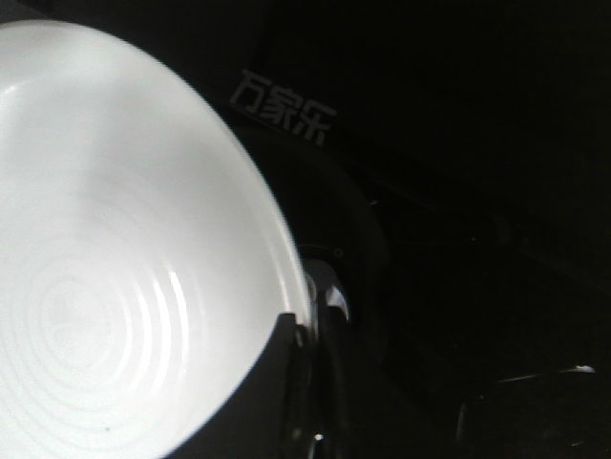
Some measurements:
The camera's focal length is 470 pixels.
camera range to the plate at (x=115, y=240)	14.9 centimetres
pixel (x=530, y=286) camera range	15.9 centimetres
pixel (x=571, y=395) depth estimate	15.5 centimetres
